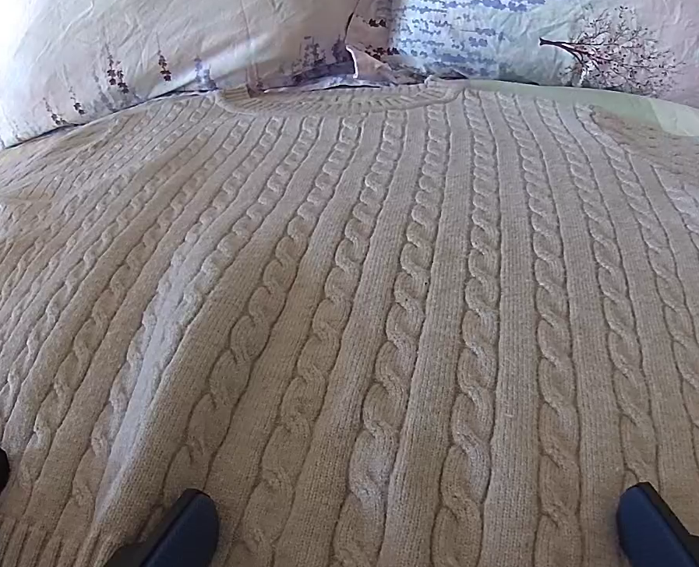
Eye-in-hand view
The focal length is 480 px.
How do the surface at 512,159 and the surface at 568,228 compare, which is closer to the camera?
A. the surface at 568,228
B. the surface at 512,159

A.

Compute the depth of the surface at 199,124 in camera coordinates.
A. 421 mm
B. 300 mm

B.

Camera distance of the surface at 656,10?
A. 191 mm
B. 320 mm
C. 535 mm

B.

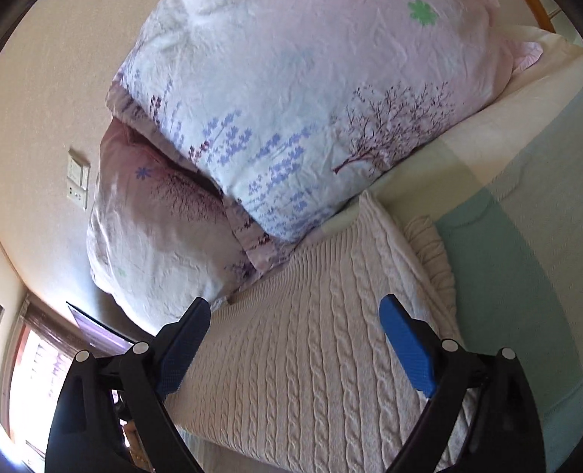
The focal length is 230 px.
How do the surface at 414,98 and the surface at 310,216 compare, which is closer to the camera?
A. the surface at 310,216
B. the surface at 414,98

B.

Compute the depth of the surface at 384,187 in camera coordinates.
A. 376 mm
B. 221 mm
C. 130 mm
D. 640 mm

B.

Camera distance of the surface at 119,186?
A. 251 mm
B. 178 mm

A.

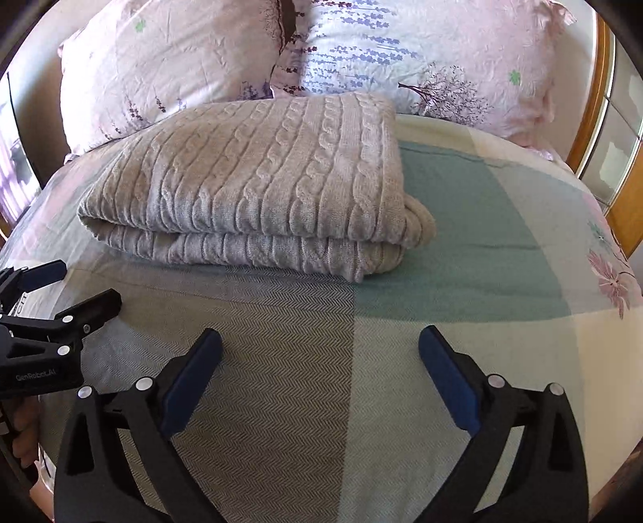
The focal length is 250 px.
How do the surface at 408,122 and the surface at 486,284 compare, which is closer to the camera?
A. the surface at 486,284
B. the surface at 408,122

A.

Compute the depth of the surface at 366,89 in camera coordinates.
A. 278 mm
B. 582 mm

A.

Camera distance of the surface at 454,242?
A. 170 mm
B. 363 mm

A.

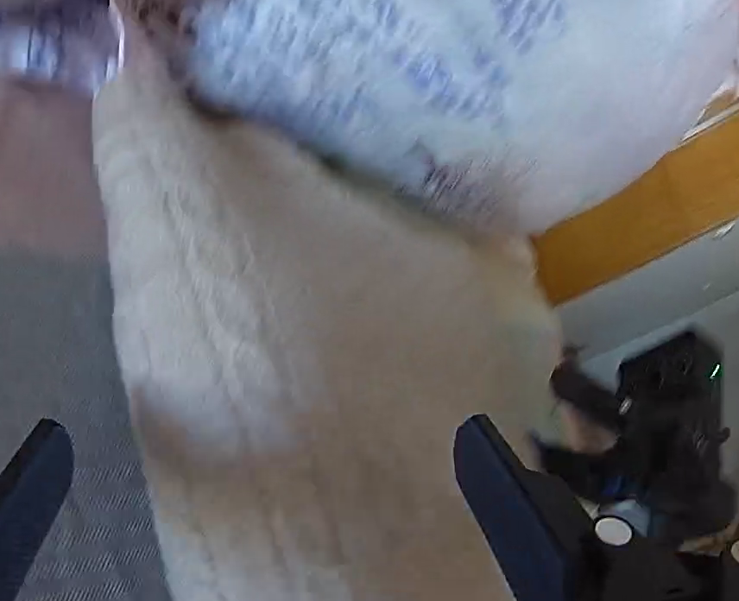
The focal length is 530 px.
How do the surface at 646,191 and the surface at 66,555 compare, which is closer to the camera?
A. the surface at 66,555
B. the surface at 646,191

A.

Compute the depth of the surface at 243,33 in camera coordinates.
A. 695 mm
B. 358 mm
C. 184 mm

C.

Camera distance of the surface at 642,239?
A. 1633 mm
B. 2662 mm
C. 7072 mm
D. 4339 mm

A.

